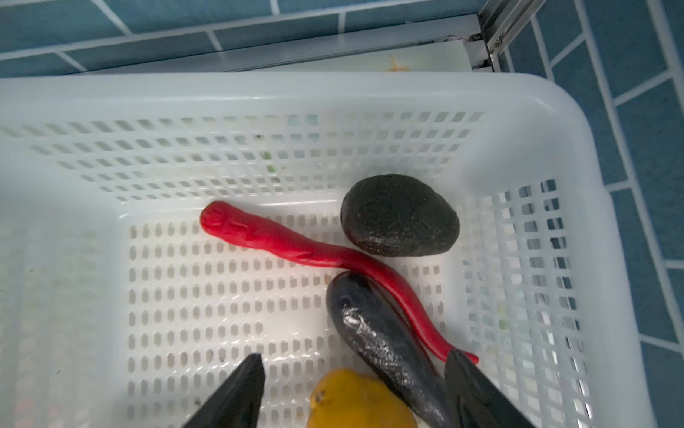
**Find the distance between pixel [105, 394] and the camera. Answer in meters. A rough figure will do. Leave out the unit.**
0.19

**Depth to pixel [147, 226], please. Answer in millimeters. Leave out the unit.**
208

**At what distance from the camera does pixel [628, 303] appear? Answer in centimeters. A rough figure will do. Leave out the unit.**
13

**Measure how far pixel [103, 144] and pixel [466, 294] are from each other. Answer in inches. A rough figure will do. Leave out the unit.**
10

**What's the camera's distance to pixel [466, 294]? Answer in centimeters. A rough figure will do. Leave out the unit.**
20

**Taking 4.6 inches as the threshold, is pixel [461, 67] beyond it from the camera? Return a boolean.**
True

